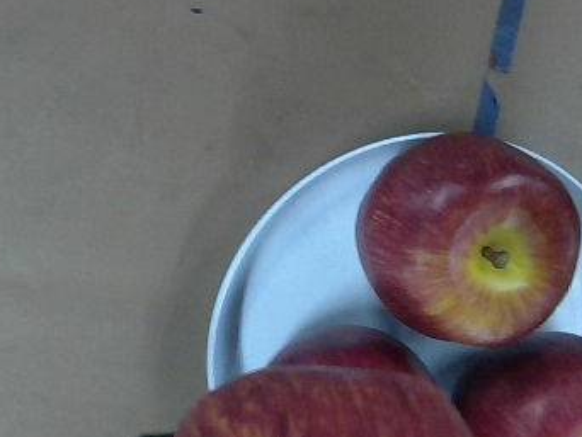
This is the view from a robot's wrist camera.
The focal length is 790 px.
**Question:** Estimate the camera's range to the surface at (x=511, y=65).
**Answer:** Around 13.0 inches

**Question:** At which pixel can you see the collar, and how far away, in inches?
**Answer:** I don't see any collar in this image.

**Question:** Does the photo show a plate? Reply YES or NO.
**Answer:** YES

